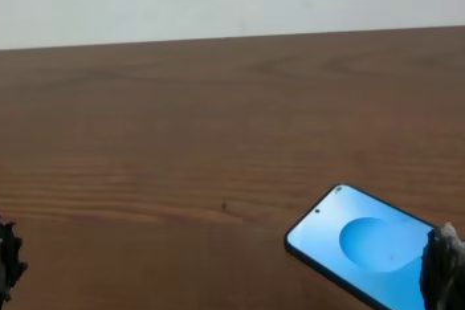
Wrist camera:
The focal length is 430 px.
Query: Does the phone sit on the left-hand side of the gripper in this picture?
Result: no
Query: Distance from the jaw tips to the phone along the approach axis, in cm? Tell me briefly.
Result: 14.8 cm from the fingertips.
